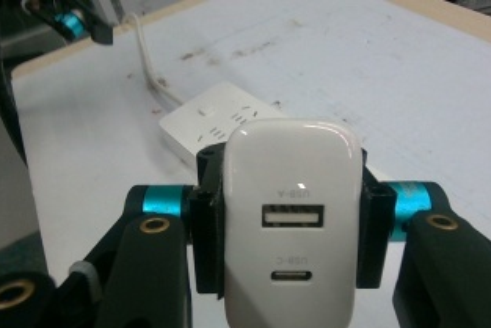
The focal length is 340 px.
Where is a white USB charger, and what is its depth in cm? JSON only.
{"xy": [289, 236], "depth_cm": 9.0}
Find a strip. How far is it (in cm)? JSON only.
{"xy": [221, 118], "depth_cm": 31.7}
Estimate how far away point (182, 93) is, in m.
0.404
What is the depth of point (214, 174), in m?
0.096
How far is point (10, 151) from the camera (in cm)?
156.7
